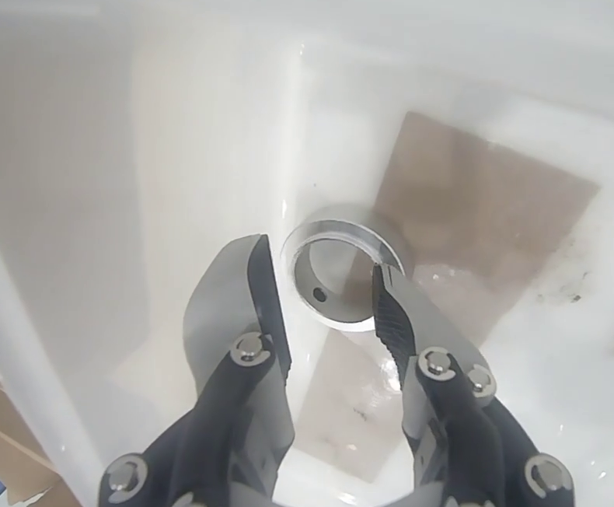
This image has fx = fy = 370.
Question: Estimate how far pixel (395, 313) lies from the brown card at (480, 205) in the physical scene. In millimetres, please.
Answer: Around 46 millimeters, point to point.

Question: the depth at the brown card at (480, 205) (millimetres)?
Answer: Close to 119 millimeters.

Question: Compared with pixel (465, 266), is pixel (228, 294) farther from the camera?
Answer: nope

